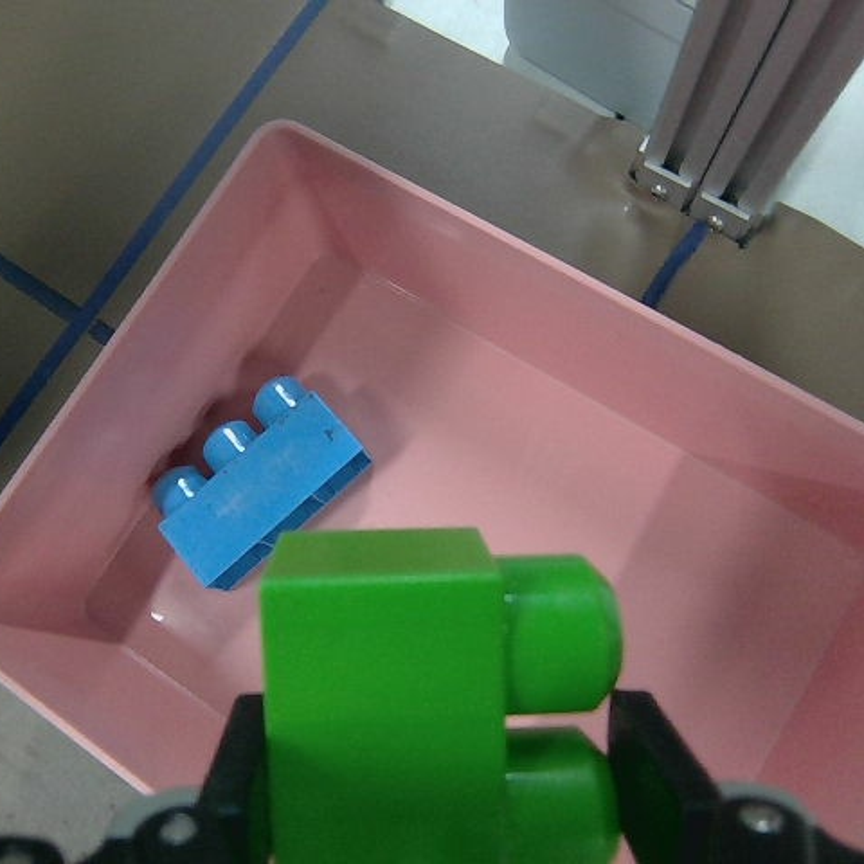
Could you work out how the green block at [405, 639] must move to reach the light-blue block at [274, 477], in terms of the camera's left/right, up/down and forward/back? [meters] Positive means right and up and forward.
[-0.054, 0.009, 0.251]
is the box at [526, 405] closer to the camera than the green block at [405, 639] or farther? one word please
farther
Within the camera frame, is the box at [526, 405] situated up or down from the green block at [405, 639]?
up
